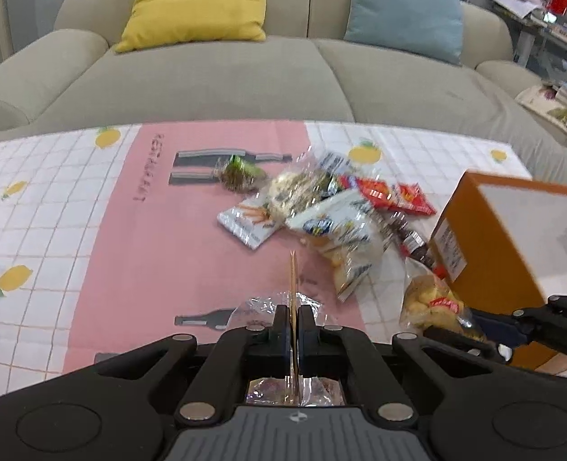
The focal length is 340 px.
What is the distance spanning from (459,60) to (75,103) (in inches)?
48.27

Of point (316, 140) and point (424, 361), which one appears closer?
point (424, 361)

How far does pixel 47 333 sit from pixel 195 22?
0.89 meters

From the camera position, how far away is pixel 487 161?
577mm

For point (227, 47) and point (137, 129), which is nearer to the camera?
point (137, 129)

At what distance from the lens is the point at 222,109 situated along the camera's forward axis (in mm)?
604

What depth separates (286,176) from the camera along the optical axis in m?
0.41

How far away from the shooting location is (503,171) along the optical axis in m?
0.56

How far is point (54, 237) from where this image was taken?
0.36 meters

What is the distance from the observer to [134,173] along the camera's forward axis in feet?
1.47

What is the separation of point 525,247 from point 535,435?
0.48m

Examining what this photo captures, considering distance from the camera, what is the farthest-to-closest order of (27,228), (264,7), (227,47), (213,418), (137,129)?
1. (264,7)
2. (227,47)
3. (137,129)
4. (27,228)
5. (213,418)

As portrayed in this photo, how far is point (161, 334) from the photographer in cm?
29.2

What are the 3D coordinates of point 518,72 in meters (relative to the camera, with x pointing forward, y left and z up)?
(1.035, -0.973, 0.668)

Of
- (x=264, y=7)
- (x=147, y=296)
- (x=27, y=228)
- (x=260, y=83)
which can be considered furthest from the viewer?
(x=264, y=7)

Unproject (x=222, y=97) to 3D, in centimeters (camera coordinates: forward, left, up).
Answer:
(62.9, 12.2, 26.4)

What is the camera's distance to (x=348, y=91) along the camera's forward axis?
2.431 feet

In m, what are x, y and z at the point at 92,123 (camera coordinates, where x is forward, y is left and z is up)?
(0.554, 0.372, 0.206)

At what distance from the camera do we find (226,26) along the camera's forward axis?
831 mm

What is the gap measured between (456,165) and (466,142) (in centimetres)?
12.0

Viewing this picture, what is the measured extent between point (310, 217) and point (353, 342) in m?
0.25

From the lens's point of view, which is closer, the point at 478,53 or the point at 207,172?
the point at 207,172

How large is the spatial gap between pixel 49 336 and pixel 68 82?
759 mm
